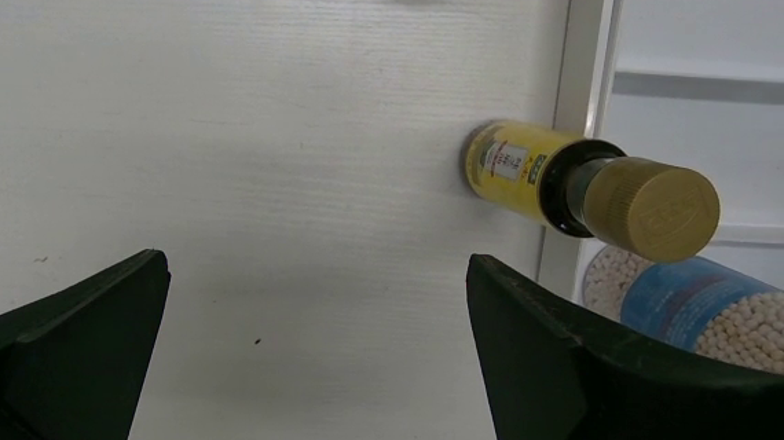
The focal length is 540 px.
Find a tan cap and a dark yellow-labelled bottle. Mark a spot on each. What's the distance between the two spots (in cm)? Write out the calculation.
Tan cap: pixel (654, 209), depth ≈ 15.0 cm
Dark yellow-labelled bottle: pixel (571, 182), depth ≈ 18.4 cm
Gap in the image plane ≈ 1.2 cm
Depth gap = 18.4 - 15.0 = 3.4 cm
Straight-line distance = √(gap in the image plane² + depth gap²) = √(1.2² + 3.4²) = 3.6 cm
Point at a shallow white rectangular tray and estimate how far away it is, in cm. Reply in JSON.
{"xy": [671, 72], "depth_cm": 28.6}
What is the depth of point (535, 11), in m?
0.28
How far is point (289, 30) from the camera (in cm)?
28.1
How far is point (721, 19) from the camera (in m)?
0.28
